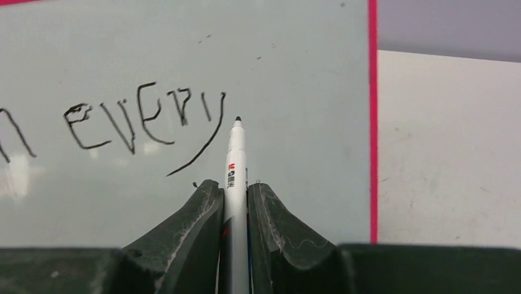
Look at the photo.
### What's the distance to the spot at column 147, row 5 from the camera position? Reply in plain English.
Looking through the camera, the spot at column 147, row 5 is about 211 millimeters away.

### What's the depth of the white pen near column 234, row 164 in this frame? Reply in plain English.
The white pen near column 234, row 164 has a depth from the camera of 138 millimeters.

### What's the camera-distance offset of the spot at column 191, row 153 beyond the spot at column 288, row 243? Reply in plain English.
Depth-wise, the spot at column 191, row 153 exceeds the spot at column 288, row 243 by 164 millimeters.

